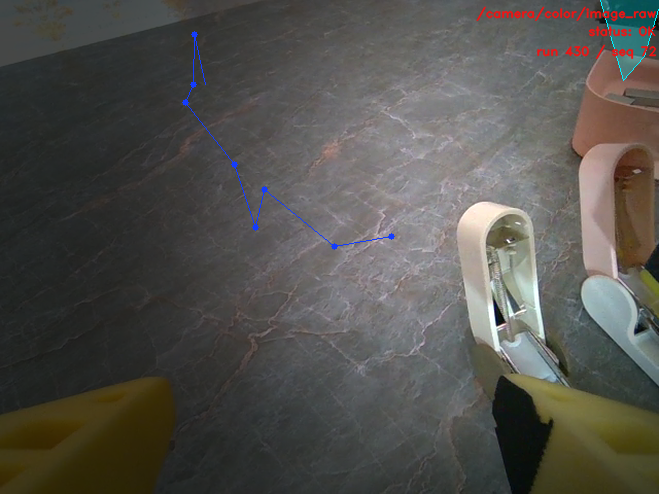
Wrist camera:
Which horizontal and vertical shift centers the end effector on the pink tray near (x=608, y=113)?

Right 6.2 in, then up 1.6 in

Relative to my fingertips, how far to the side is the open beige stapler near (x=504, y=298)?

Right 2.6 in

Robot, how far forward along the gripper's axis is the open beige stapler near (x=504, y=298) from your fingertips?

2.4 in

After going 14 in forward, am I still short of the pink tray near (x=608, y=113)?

Nope

